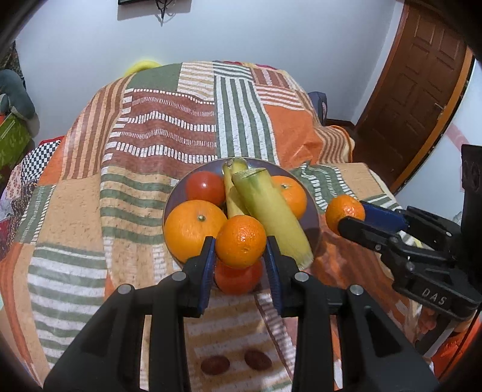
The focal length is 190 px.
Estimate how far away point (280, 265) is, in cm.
8.6
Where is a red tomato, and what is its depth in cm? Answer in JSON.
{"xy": [203, 185], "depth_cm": 20.7}
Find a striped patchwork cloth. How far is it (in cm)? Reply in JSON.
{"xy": [89, 234], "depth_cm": 17.9}
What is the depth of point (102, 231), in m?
0.164
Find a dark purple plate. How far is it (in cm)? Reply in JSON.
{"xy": [310, 223], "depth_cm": 22.1}
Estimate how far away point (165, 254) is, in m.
0.189
